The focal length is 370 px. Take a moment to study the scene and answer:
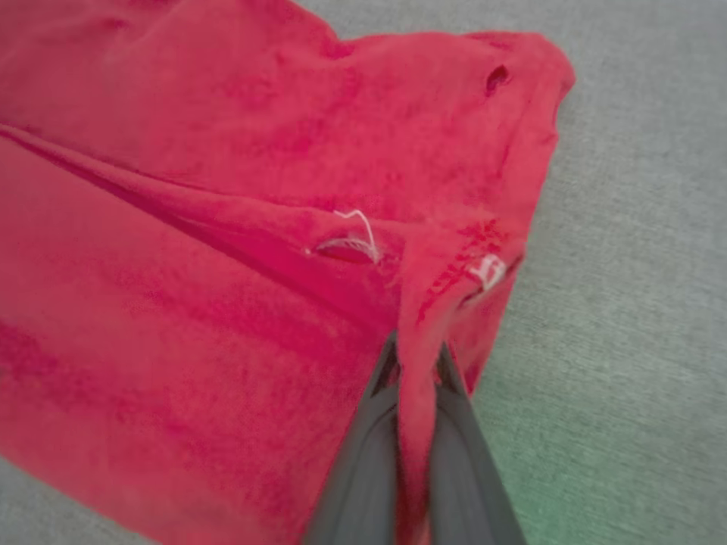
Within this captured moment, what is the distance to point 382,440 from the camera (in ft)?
0.219

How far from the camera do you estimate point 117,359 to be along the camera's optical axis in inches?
5.25

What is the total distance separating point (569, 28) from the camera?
0.569 feet

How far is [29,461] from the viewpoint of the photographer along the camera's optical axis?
0.418 ft

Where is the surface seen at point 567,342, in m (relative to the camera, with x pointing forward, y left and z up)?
(0.116, -0.068, -0.023)

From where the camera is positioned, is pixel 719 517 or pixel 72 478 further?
pixel 72 478

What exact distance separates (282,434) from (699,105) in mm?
210

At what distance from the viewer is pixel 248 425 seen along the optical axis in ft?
0.390

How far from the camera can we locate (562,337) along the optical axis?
11.7 cm

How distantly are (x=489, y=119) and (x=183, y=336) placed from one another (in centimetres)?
13.4

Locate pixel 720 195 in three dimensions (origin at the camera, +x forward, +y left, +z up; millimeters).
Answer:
(128, -135, 30)

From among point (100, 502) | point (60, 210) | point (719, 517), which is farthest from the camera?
point (60, 210)

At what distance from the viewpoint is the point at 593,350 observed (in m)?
0.114

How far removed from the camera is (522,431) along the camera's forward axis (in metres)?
0.110

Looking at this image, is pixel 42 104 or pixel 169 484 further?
pixel 42 104

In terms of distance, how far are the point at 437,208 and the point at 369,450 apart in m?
0.090

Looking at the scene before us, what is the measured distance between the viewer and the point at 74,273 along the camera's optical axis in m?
0.146

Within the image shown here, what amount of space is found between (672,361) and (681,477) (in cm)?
3.6

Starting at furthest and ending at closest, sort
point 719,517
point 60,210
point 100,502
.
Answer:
1. point 60,210
2. point 100,502
3. point 719,517

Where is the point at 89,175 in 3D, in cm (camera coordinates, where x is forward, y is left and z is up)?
(16.4, 11.0, 3.9)

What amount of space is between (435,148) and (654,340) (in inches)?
4.01

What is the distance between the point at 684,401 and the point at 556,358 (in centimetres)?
4.2
